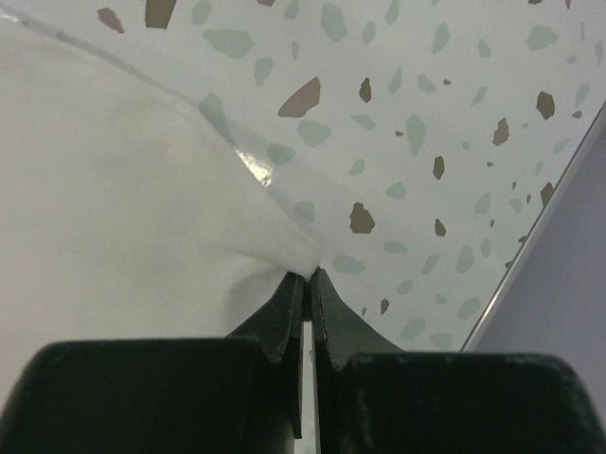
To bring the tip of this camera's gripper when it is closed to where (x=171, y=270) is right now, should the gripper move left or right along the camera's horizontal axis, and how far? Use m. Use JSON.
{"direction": "left", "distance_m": 0.066}

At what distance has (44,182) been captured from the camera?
157 mm

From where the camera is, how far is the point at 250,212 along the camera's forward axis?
0.183 meters

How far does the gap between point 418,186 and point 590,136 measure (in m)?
0.146

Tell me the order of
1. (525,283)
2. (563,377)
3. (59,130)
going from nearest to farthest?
1. (563,377)
2. (59,130)
3. (525,283)

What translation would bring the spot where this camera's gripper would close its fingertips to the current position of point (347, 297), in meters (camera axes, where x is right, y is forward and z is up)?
(0.024, 0.075, -0.021)

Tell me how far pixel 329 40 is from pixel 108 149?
0.118 meters

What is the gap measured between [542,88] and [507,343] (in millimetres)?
186

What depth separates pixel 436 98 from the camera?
21.5cm

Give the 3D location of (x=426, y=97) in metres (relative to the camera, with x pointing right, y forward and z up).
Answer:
(0.066, 0.212, 0.077)

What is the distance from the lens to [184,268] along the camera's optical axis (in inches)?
7.13

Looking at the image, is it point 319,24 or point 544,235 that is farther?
point 544,235

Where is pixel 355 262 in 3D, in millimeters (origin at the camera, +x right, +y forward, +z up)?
(27, 221, -17)

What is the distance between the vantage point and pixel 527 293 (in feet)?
0.961

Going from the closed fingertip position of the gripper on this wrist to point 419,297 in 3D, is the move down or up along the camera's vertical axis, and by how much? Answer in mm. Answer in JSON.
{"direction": "down", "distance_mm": 24}

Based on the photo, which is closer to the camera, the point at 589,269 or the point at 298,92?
the point at 298,92

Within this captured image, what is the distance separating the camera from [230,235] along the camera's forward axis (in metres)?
0.181

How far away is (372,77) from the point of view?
7.84 inches

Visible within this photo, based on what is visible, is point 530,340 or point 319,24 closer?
point 319,24

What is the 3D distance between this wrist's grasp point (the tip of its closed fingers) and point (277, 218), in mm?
52

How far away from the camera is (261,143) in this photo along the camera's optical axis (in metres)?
0.188

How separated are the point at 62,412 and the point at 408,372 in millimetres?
29

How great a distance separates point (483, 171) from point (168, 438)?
0.248 m

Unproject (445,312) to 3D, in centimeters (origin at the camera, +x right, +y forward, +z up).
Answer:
(9.2, 25.3, -5.4)

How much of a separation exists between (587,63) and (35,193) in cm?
33.0

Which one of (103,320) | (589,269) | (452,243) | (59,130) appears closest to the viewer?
(59,130)

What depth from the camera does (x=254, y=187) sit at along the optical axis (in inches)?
7.35
